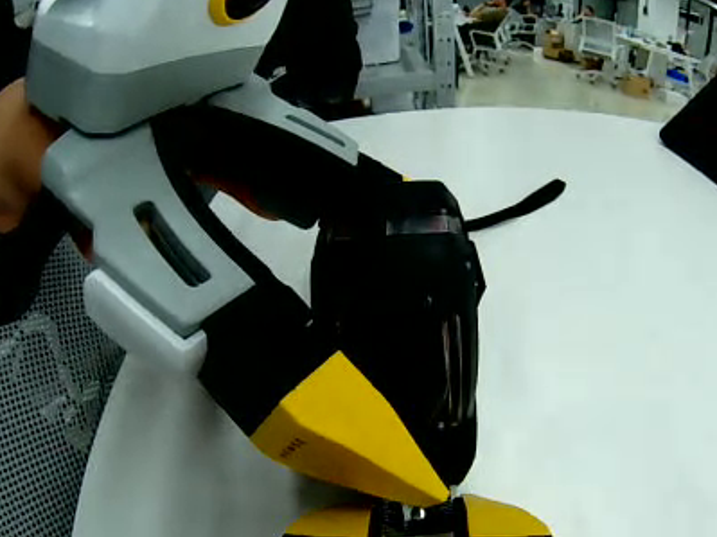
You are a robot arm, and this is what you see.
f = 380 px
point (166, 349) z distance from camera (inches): 3.0
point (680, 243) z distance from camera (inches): 7.4
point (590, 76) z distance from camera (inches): 117.1
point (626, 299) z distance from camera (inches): 6.4
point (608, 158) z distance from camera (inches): 11.5
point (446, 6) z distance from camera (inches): 31.8
